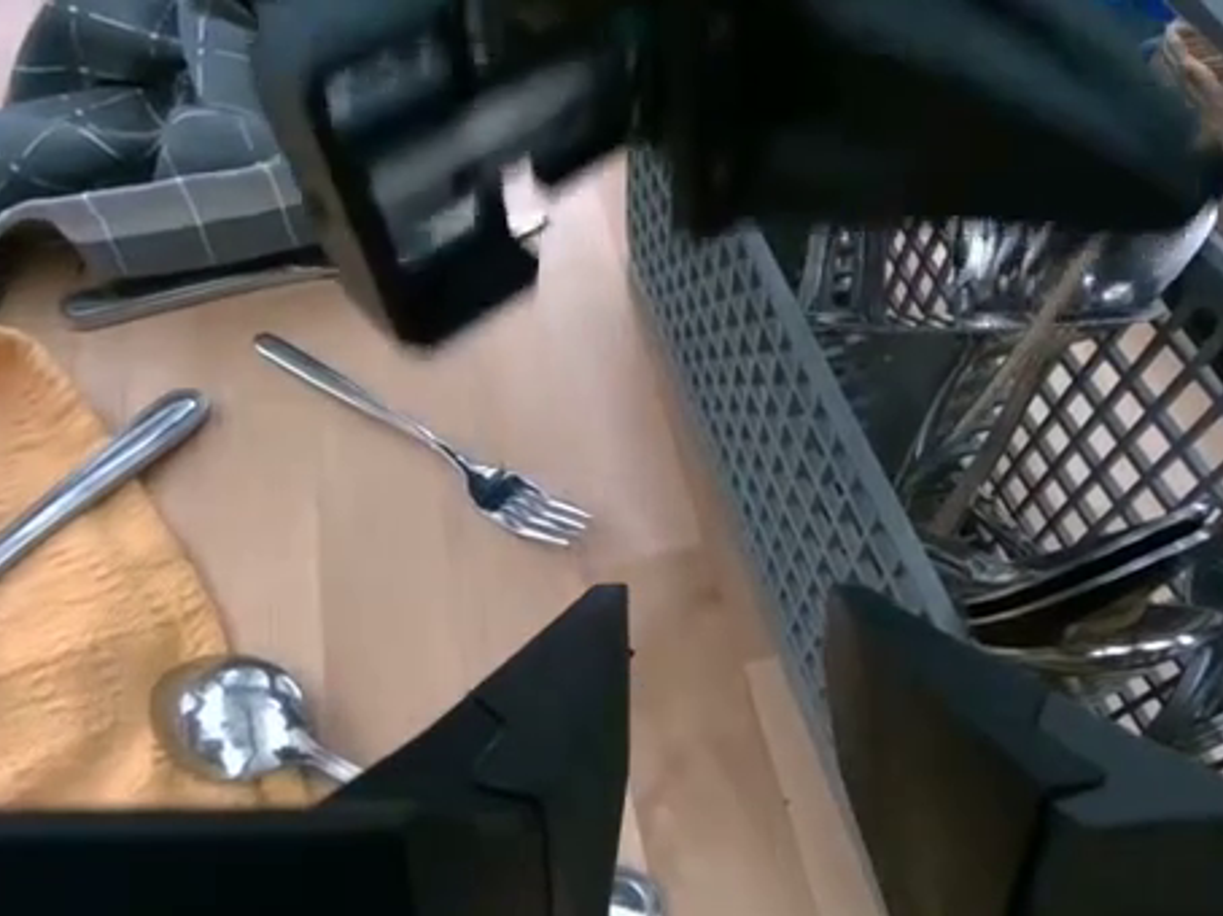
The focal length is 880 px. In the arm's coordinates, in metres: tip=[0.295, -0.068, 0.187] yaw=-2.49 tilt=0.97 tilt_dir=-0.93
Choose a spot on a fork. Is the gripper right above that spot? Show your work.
Fork: pixel (432, 451)
Where the gripper would land: (664, 902)
Offset right in the image ≈ -0.092 m
Offset up in the image ≈ 0.163 m
Image right, in the arm's axes = (cos(yaw), sin(yaw)) = (cos(-2.49), sin(-2.49)) = (-0.795, -0.606)
Image up, in the arm's axes = (-sin(yaw), cos(yaw)) = (0.606, -0.795)
Move = offset right × image right + offset up × image up = -0.092 × (-0.795, -0.606) + 0.163 × (0.606, -0.795) = (0.172, -0.074) m
Target = tip + move = (0.295, -0.068) + (0.172, -0.074) = (0.467, -0.142) m
Distance to move = √(0.172² + (-0.074)²) = 0.187 m
Lined up (within 0.02 m)? 0.187 ≥ 0.02, so no
